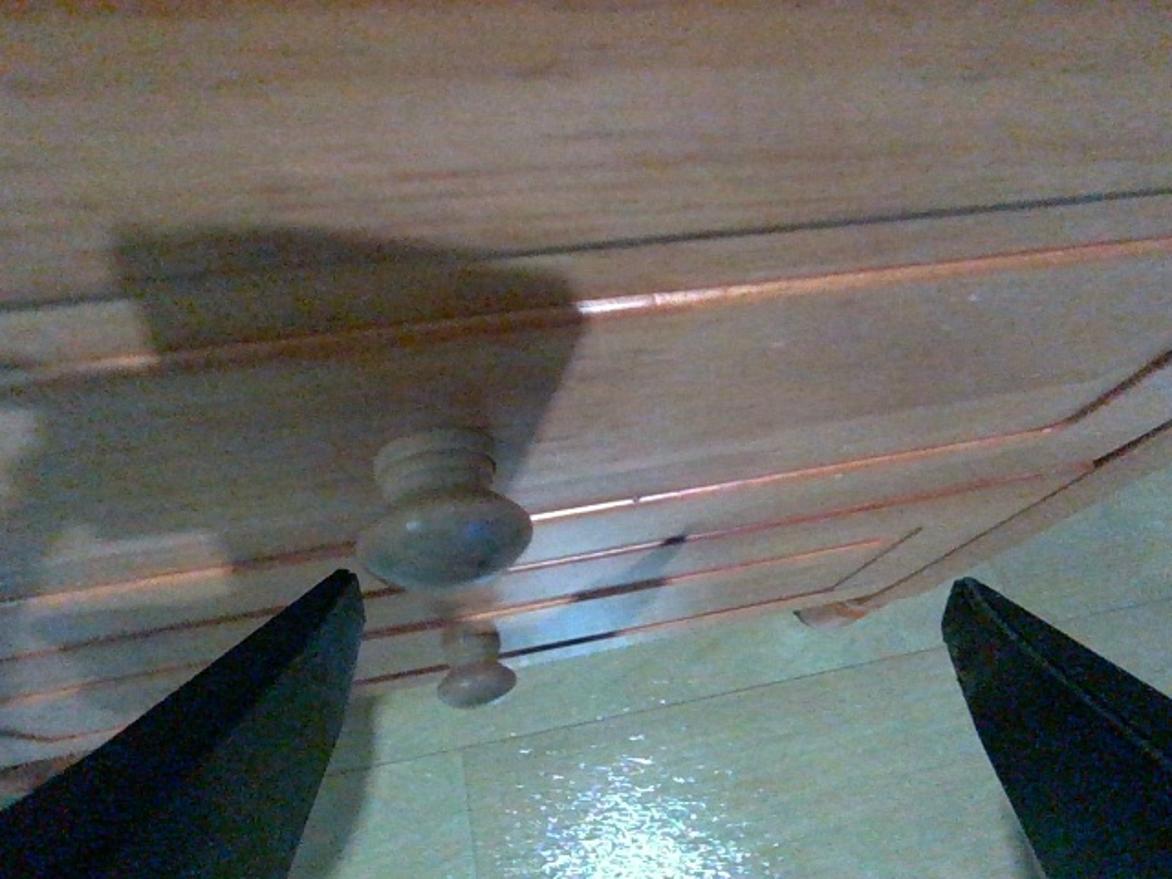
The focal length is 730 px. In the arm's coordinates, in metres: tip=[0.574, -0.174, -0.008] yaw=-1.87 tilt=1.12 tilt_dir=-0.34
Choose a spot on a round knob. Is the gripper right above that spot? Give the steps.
Round knob: at (453, 531)
Going straight down, the gripper lands at: (539, 843)
Offset right in the picture ~ -0.026 m
Offset up in the picture ~ -0.002 m
Picture right, in the arm's axes = (cos(yaw), sin(yaw)) = (cos(-1.87), sin(-1.87)) = (-0.295, -0.956)
Picture up, in the arm's axes = (-sin(yaw), cos(yaw)) = (0.956, -0.295)
Move = offset right * picture right + offset up * picture up = -0.026 * (-0.295, -0.956) + (-0.002) * (0.956, -0.295) = (0.006, 0.025) m
Goal = tip + move = (0.574, -0.174) + (0.006, 0.025) = (0.580, -0.149) m
Distance to move = sqrt(0.006**2 + 0.025**2) = 0.026 m
Lined up (within 0.02 m)? 0.026 >= 0.02, so no
